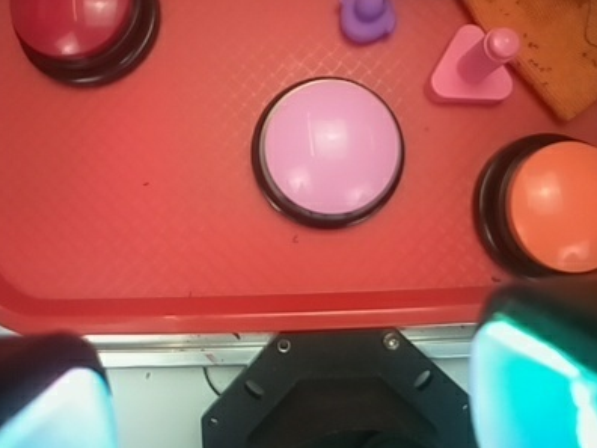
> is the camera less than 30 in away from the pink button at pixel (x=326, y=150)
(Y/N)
Y
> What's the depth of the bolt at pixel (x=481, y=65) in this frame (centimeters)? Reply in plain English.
The bolt at pixel (x=481, y=65) sits 26 cm from the camera.
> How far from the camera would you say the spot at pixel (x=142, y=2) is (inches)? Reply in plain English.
The spot at pixel (x=142, y=2) is at a depth of 11 in.
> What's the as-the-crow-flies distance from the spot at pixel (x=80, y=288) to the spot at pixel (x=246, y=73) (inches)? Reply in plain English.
A straight line from the spot at pixel (x=80, y=288) to the spot at pixel (x=246, y=73) would be 6 in long.
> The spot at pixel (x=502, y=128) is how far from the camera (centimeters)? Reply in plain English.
The range from the camera to the spot at pixel (x=502, y=128) is 30 cm.
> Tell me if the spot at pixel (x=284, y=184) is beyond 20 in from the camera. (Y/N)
N
